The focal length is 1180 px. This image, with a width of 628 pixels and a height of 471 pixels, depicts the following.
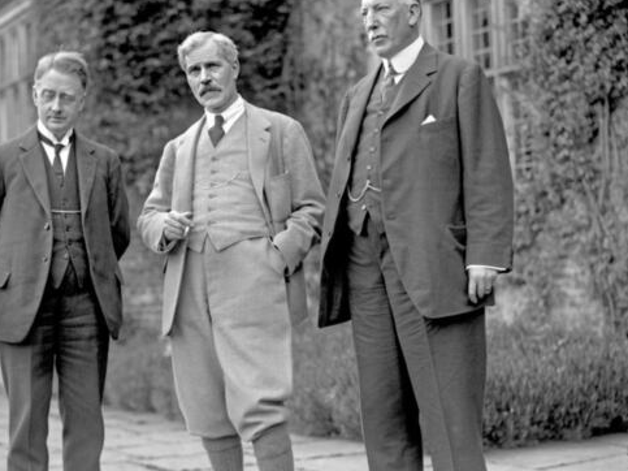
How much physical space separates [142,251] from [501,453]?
17.0 feet

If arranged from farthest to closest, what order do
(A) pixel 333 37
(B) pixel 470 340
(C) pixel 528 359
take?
(A) pixel 333 37
(C) pixel 528 359
(B) pixel 470 340

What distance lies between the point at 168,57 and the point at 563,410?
17.8ft

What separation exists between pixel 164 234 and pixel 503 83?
496 cm

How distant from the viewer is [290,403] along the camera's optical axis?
7037 millimetres

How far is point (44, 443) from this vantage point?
155 inches

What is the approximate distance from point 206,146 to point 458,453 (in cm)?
129

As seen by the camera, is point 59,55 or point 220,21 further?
point 220,21

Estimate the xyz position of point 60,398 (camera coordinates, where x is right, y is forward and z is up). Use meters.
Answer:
(-0.87, 4.06, -0.56)

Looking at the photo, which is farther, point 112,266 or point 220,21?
point 220,21

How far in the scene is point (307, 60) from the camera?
403 inches

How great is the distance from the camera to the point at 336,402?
21.7 feet

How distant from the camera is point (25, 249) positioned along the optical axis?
3871 millimetres

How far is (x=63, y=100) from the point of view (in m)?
3.95

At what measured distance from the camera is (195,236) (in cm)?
385

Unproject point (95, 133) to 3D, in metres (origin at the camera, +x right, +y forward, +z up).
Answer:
(-1.85, 10.05, 0.87)

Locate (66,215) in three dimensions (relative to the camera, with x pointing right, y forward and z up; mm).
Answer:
(-825, 3951, 67)

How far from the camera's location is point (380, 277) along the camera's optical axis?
3766 mm

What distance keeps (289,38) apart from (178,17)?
987mm

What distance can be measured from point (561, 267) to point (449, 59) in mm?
4221

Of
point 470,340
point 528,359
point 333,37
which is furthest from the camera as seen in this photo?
point 333,37

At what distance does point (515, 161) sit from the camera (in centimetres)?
812

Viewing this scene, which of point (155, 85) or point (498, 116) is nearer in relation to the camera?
point (498, 116)
